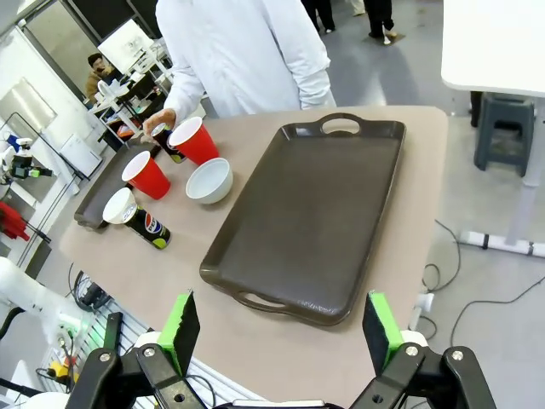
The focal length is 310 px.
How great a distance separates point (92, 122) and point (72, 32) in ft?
4.364

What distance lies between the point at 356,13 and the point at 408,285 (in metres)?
3.765

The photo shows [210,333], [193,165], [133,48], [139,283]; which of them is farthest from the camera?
[133,48]

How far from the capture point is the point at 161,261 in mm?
638

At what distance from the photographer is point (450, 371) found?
0.256 ft

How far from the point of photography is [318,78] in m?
0.807

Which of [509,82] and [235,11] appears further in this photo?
[235,11]

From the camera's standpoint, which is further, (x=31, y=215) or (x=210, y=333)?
(x=31, y=215)

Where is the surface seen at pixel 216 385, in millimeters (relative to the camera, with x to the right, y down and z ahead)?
(-121, 351, 550)

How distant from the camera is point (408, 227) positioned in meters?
0.431

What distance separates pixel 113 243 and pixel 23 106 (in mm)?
3589

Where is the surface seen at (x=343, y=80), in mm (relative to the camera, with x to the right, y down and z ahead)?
(549, -1078, 2350)

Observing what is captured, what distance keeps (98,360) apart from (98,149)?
14.655 feet

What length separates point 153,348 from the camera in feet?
0.296

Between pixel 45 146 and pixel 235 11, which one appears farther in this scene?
pixel 45 146

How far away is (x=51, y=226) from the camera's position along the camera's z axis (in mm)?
3435

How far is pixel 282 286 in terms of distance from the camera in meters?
0.469

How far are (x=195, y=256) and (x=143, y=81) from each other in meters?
2.814

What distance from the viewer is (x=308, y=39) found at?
0.738m

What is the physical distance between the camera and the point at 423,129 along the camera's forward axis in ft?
1.727

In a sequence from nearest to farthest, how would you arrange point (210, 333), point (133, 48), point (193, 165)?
point (210, 333) → point (193, 165) → point (133, 48)

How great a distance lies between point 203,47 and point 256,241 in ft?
1.951

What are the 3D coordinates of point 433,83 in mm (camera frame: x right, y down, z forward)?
(1114, -906, 1871)
